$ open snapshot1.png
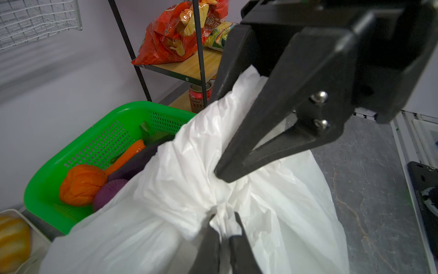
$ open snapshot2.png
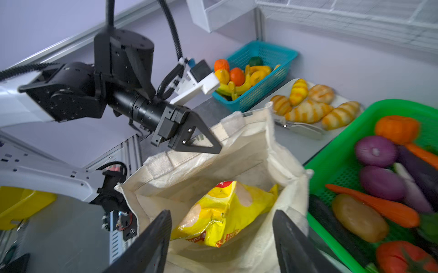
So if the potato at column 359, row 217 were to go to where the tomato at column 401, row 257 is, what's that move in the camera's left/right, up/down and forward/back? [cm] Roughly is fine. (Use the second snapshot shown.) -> 2 to the right; 3 down; 5 back
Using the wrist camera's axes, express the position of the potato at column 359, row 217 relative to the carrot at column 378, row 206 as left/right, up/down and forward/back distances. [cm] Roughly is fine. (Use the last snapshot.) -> 5 to the left; 2 down; 1 back
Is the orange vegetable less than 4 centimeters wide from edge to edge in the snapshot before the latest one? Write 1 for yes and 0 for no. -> 0
